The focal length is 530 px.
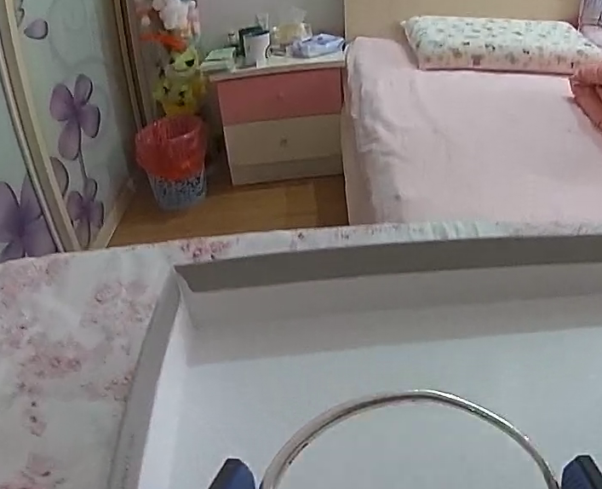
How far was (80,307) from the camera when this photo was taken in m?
0.264

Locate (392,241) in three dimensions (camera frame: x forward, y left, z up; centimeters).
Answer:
(21.5, -3.8, 0.1)

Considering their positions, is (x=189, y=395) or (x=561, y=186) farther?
(x=561, y=186)

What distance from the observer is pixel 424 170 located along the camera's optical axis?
1.015m

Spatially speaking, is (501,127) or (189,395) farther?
(501,127)

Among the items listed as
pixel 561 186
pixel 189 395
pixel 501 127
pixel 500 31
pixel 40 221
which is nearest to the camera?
pixel 189 395

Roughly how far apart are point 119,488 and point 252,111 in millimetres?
1792

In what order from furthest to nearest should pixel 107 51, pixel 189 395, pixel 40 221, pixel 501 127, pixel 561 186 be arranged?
pixel 107 51 → pixel 40 221 → pixel 501 127 → pixel 561 186 → pixel 189 395

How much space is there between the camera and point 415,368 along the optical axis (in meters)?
0.197

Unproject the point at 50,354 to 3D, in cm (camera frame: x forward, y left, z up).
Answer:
(23.5, 12.7, -4.8)

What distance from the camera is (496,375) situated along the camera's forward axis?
188 mm

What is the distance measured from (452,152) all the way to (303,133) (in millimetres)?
885

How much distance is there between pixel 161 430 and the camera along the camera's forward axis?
174mm

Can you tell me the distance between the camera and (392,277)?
0.217 m

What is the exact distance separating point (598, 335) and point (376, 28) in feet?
6.317

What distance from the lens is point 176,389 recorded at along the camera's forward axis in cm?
19.7

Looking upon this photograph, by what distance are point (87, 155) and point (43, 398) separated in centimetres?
165.7

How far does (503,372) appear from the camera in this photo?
0.189 metres

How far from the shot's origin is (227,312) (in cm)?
22.2

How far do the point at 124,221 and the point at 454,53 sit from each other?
4.244ft

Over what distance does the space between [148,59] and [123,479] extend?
205.5 centimetres

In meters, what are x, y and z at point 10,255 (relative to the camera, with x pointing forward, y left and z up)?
(1.244, 0.779, 0.006)

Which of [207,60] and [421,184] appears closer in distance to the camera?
[421,184]
